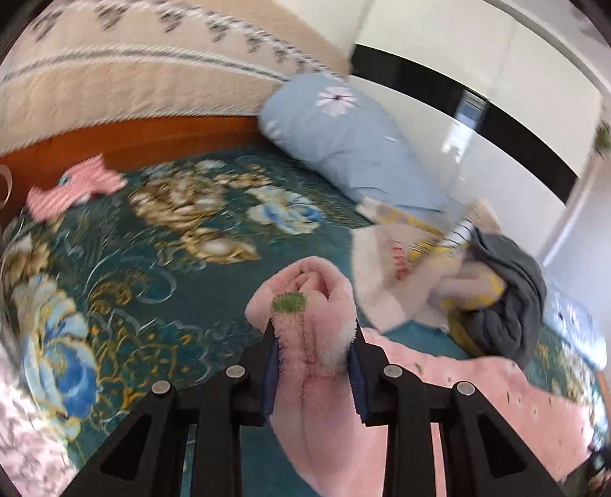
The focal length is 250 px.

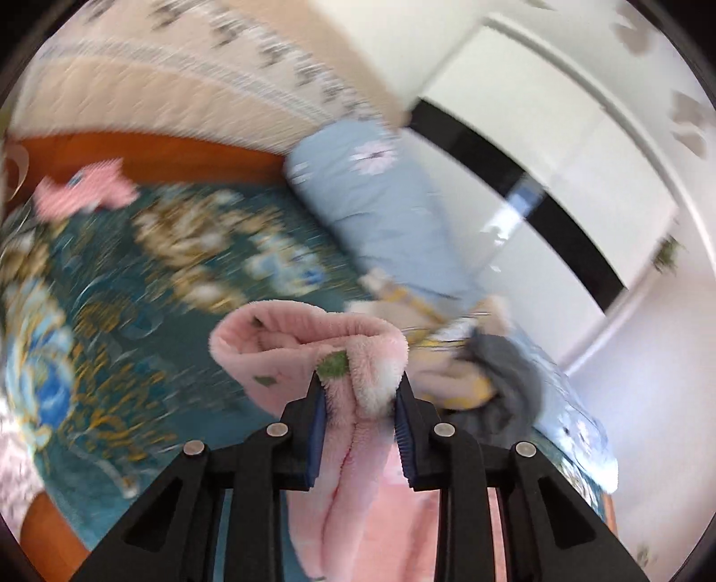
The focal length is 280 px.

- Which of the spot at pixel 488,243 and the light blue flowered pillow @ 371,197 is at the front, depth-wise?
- the light blue flowered pillow @ 371,197
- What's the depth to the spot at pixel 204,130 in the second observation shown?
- 19.2 inches
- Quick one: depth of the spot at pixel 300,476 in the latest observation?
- 2.6 inches
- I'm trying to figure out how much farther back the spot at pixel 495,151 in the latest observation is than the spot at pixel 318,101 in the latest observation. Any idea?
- 29.5 inches
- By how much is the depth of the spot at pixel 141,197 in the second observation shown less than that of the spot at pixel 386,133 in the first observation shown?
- 13.0 inches
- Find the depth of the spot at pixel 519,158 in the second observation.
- 55.6 inches
